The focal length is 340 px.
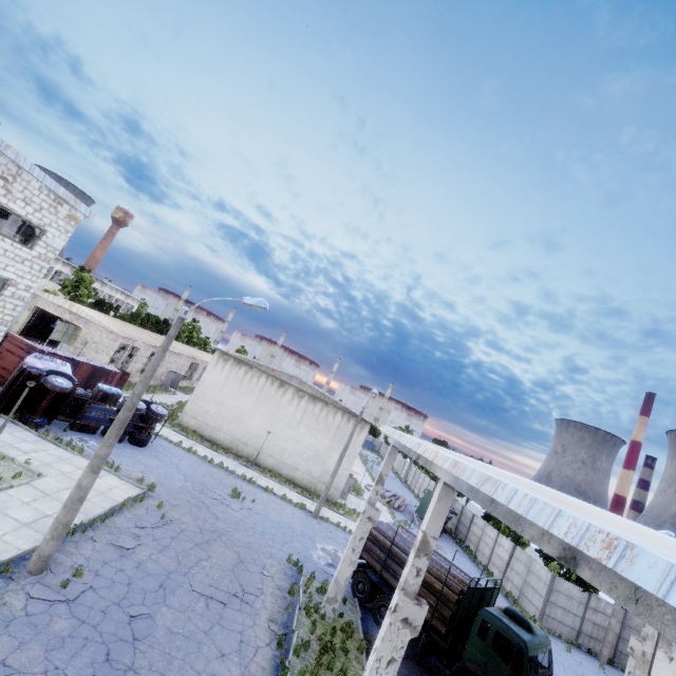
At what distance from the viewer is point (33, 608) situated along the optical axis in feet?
29.3

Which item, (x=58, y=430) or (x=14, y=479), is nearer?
(x=14, y=479)

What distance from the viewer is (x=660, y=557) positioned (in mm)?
2732

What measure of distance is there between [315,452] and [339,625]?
17.1 metres

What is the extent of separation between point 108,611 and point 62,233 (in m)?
15.2

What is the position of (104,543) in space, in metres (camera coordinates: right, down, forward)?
(-8.61, 7.56, 12.44)

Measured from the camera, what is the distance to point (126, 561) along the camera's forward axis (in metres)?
12.1

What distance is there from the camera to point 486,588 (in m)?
14.6

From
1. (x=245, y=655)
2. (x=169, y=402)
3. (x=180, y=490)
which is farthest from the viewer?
(x=169, y=402)

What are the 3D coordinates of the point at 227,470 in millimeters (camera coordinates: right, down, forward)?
(-8511, 10221, 26062)

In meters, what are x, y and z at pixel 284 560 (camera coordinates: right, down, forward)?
(-2.72, 11.36, 17.27)

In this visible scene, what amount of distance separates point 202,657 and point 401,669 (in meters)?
8.36

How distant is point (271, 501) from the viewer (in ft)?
79.8

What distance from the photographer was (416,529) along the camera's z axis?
35875 millimetres

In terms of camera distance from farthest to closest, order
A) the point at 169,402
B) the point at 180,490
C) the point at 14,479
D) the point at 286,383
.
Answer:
the point at 169,402 → the point at 286,383 → the point at 180,490 → the point at 14,479

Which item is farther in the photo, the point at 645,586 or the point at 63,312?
the point at 63,312

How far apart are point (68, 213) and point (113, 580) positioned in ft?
49.5

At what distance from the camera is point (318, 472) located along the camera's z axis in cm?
3086

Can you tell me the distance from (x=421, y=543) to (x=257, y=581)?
9899mm

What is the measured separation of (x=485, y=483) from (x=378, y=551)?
13.9 m

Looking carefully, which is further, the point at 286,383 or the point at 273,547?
the point at 286,383

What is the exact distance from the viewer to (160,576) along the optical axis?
39.9 feet

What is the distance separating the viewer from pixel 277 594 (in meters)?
14.3
